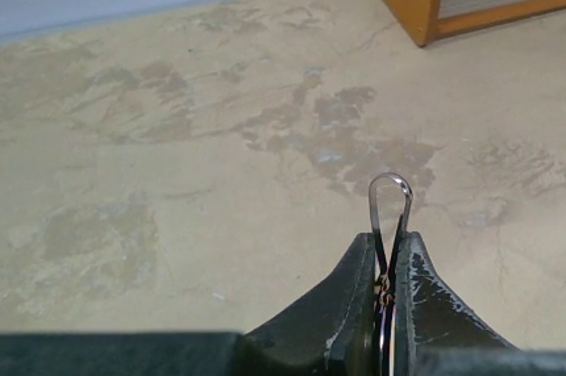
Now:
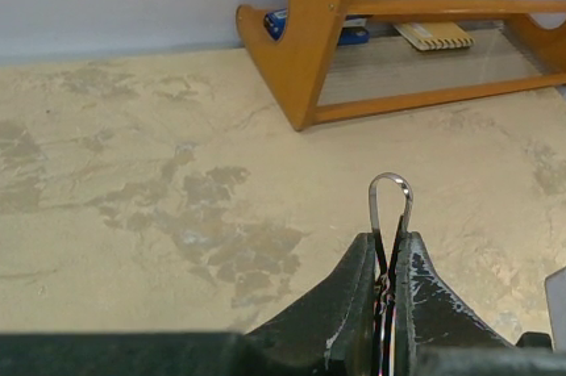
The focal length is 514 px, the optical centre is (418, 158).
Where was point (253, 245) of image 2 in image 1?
[386, 160]
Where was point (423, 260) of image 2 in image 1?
on the gripper
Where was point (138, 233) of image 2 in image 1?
[278, 154]
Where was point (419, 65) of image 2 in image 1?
out of view
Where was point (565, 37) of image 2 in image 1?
out of view
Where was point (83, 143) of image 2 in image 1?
[222, 76]
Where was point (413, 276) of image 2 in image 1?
on the gripper
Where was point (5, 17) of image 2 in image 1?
out of view
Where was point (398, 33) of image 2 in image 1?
out of view
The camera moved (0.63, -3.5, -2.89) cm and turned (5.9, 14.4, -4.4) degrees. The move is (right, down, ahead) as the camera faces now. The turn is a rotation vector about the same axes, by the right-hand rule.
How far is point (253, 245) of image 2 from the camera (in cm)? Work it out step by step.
In image 1: (386, 160)
Lens distortion: small
With the camera's turn undone = (386, 160) rotated by (-5.9, -14.4, 4.4) degrees = (249, 207)
Parallax in y = 207 - 245 = -38 px
Pixels from centre = 207 - 158 = 49 px
Depth = (focal length * move down - pixels from centre * move ahead) / parallax = (514 * (-3.5) - 49 * (-2.89)) / (-38) = (-1799 - (-141.61)) / (-38) = -1657.39 / (-38) = 43.6 cm
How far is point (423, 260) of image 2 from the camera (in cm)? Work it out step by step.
In image 1: it moves with the camera, so can't triangulate
Estimated depth ~ 11.9 cm
